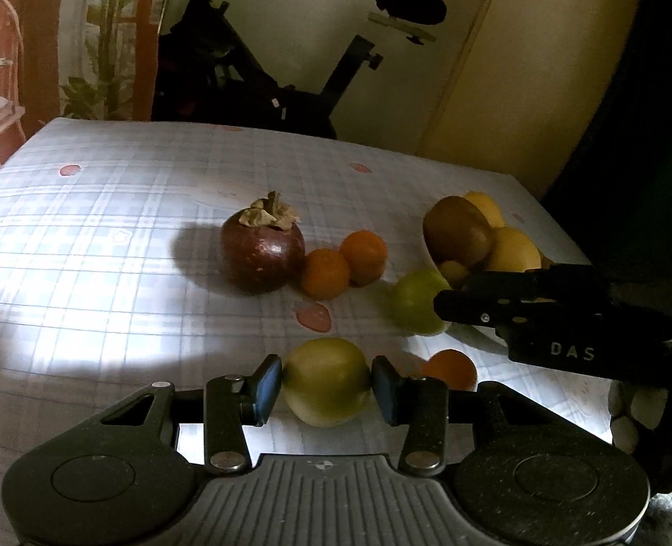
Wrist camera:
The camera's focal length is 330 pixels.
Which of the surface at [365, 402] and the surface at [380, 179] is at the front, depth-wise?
The surface at [365, 402].

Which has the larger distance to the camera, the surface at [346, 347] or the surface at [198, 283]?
The surface at [198, 283].

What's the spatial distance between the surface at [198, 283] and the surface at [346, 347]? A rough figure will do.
129 mm.

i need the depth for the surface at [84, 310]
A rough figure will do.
174 mm.

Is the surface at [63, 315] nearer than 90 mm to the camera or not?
No.

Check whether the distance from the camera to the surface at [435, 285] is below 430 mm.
Yes.

